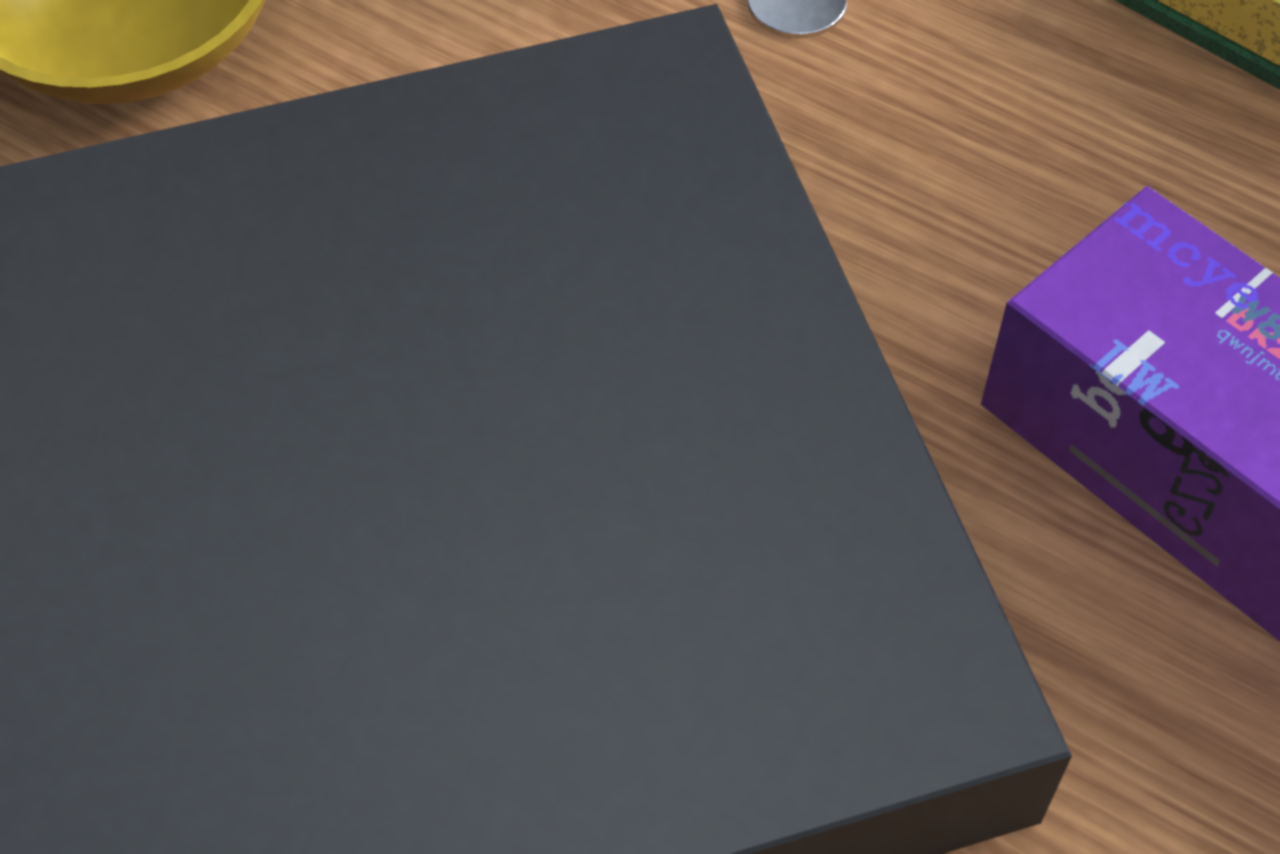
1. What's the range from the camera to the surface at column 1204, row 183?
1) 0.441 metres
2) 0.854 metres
1
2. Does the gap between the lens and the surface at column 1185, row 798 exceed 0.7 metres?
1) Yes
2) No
2
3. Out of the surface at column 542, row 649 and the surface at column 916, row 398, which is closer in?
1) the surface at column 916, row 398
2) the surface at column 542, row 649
2
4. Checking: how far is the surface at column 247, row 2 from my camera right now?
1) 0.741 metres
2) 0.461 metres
2
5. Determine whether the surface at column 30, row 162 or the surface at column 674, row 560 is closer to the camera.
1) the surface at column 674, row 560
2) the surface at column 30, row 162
1
